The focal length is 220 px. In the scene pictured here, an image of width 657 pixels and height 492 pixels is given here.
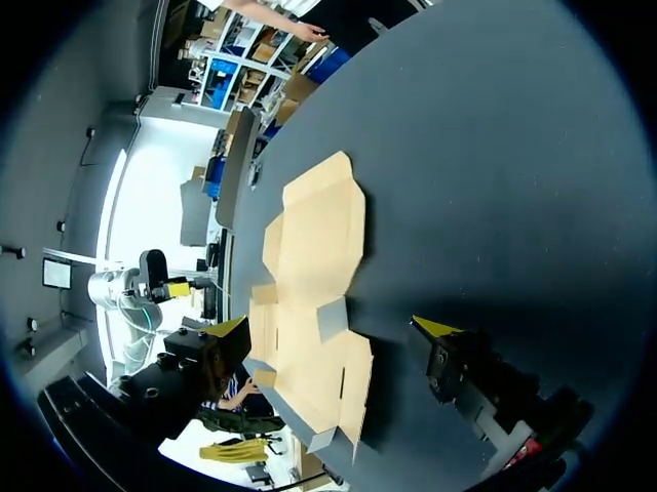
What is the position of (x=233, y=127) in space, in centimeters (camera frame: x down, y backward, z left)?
(-128.0, -190.4, 104.8)

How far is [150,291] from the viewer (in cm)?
29.8

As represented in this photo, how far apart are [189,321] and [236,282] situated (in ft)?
3.494

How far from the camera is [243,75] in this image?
209.3 cm

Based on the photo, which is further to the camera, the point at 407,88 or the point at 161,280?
the point at 161,280

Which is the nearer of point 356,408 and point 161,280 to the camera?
point 356,408

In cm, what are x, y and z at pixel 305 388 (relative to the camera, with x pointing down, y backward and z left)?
(21.5, -27.4, 3.9)

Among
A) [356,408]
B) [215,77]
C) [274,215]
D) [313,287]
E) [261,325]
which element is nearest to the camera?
[356,408]

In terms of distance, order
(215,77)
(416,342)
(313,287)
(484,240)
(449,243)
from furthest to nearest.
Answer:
(215,77) → (313,287) → (449,243) → (484,240) → (416,342)

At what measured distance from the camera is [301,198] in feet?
1.139

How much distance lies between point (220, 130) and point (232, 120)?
4.125 ft

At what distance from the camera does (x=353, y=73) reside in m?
0.275

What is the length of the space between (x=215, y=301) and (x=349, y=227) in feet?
4.719

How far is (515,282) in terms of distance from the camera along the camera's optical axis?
0.321 feet

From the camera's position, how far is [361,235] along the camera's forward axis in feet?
0.698

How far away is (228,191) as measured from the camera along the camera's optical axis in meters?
1.757

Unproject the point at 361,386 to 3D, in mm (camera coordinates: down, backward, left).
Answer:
(145, -187, -32)

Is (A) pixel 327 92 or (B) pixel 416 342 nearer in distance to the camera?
(B) pixel 416 342

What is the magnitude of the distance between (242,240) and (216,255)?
33.25 inches

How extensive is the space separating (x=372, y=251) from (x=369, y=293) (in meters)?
0.041

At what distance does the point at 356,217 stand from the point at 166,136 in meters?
3.997

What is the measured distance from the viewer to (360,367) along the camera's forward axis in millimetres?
194

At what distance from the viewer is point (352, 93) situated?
0.888ft
